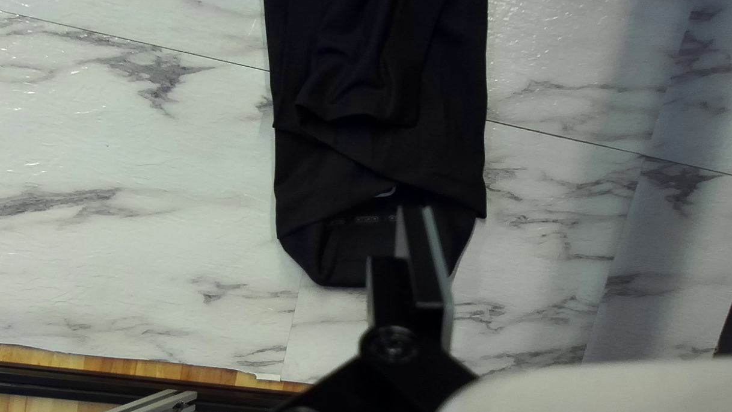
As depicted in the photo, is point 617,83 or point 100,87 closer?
point 100,87

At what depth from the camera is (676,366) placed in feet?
0.268

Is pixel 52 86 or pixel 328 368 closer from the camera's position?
pixel 52 86

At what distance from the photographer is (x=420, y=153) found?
0.536m

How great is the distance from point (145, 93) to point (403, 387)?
46.8 centimetres

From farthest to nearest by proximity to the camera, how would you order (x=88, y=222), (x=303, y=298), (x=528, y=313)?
(x=528, y=313), (x=303, y=298), (x=88, y=222)

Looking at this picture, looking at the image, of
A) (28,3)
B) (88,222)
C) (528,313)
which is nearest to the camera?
(28,3)

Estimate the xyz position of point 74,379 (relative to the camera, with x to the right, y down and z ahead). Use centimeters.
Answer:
(-25.7, 15.3, 54.4)

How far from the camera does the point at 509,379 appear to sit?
0.079 m

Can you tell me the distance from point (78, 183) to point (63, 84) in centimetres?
8.0

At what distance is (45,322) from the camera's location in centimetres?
53.0

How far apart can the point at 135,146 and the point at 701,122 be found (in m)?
0.531

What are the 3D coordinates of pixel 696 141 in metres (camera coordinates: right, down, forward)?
(0.323, -0.063, 0.637)

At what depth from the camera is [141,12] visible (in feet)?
1.631

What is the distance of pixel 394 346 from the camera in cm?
10.5

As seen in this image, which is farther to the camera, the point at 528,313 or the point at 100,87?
the point at 528,313

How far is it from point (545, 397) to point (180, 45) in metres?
0.490

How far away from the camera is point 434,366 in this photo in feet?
0.330

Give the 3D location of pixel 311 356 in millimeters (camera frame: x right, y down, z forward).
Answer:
(-51, 143, 594)

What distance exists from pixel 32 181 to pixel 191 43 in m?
0.172

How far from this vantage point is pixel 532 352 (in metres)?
0.648

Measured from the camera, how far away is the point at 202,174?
535 mm

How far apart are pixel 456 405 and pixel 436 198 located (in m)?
0.491
